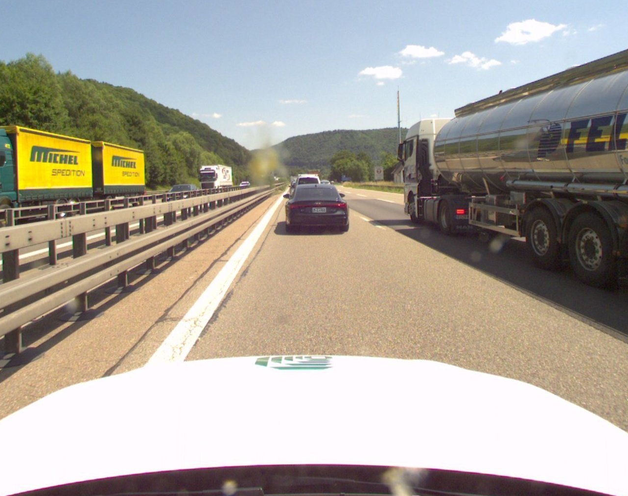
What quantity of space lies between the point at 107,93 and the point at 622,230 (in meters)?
75.7

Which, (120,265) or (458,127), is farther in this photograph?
(458,127)

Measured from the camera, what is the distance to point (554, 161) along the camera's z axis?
7.94 metres

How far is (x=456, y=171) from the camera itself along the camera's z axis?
42.3 ft

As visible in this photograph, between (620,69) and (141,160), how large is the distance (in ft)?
104

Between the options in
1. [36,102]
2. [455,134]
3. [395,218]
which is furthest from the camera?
[36,102]

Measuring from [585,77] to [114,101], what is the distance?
7382 centimetres

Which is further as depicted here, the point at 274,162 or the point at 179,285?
the point at 274,162

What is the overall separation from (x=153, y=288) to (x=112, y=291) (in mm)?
573

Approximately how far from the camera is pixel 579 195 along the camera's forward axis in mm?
8177

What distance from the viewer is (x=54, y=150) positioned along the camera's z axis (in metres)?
20.8

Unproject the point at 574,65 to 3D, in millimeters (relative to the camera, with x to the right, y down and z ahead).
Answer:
(4506, -3137, 8143)

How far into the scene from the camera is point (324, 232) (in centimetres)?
1388

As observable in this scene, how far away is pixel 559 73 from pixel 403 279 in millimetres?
4889

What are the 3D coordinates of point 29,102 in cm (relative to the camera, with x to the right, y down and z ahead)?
(-2758, -1374, 4276)

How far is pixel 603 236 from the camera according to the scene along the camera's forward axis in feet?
22.1

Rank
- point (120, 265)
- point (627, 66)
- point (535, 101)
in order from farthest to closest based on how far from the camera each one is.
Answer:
point (535, 101), point (627, 66), point (120, 265)

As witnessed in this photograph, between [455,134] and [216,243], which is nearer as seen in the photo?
[216,243]

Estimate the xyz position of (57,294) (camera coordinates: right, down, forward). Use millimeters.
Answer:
(-2244, 393, 4114)

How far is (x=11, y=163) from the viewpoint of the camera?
56.4 ft

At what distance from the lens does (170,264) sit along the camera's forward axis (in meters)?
8.72

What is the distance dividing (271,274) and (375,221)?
1020 centimetres

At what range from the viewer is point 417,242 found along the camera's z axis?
38.1 ft
